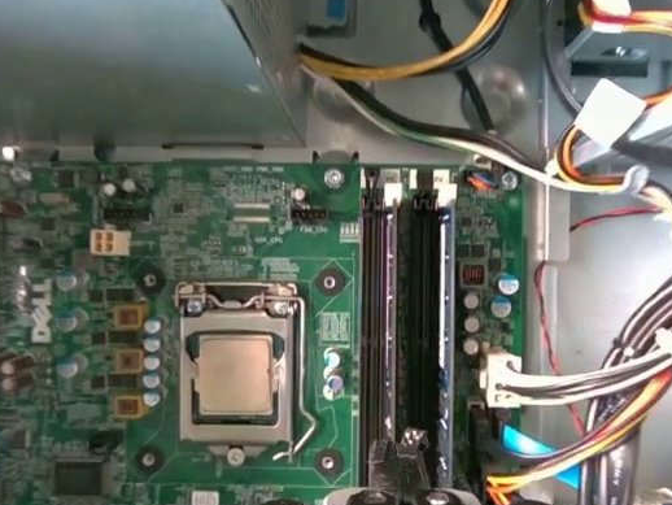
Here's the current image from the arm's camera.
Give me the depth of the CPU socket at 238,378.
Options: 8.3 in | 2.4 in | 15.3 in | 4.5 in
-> 8.3 in
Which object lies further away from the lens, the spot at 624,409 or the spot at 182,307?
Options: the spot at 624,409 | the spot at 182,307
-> the spot at 182,307
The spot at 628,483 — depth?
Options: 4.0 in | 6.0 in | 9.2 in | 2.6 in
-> 6.0 in
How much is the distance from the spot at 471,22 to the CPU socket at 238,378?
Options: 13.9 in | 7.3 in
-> 7.3 in
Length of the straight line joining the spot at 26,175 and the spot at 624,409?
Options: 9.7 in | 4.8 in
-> 9.7 in
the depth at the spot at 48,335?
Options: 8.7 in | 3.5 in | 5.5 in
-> 8.7 in
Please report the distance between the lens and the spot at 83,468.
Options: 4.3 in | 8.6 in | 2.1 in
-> 8.6 in
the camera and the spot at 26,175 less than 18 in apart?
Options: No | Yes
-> Yes
